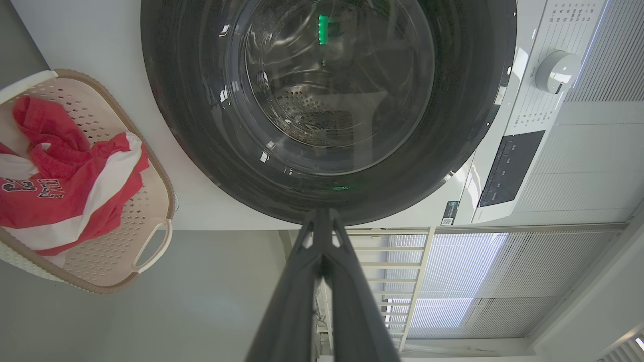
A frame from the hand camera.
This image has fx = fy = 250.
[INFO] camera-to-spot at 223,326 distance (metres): 0.95
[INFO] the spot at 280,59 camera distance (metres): 0.39
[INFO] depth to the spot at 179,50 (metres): 0.31
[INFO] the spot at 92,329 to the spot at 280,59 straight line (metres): 0.62
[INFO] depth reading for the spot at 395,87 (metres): 0.38
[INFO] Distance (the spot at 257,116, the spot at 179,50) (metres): 0.15
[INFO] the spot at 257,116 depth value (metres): 0.43
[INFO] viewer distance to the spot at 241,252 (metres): 1.13
